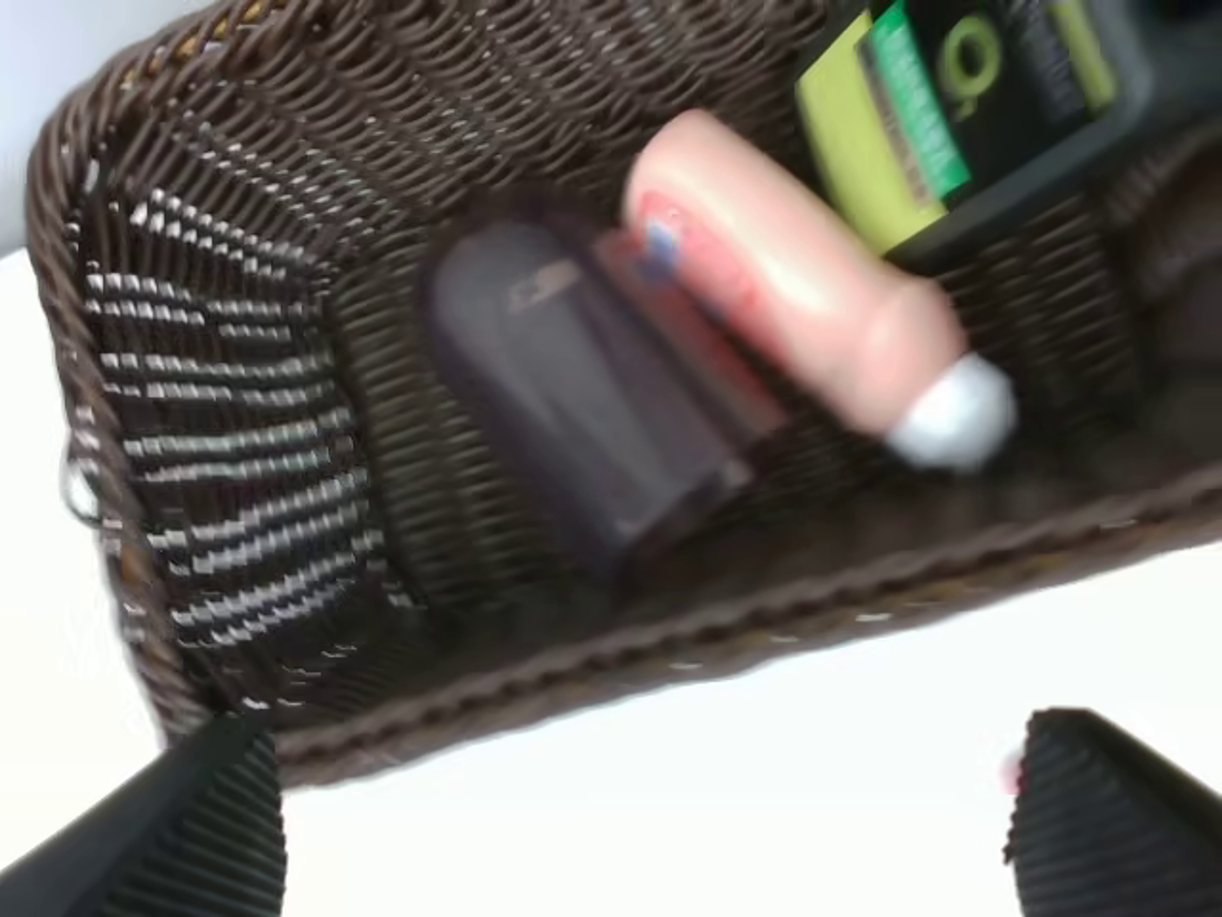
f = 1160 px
> What displacement of the dark green bottle at (976, 96), in camera-frame left/right, up/down and forward/back, would make it coincide with the dark-looking cup at (575, 404)?
1. 87 millimeters right, 63 millimeters up, 62 millimeters forward
2. 87 millimeters left, 63 millimeters up, 62 millimeters forward
3. 87 millimeters right, 63 millimeters down, 62 millimeters forward
4. 87 millimeters left, 63 millimeters down, 62 millimeters forward
4
> Does the pink bottle at (802, 289) span more than 80 millimeters in width?
1. No
2. Yes
1
> Down or up: in the picture, where is the dark green bottle at (976, 96) compared with the pink bottle at (802, 289)?
1. down
2. up
2
> Someone wants to drag the dark-looking cup to the pink bottle at (802, 289). Do they drag it right or left in the picture?
1. left
2. right
2
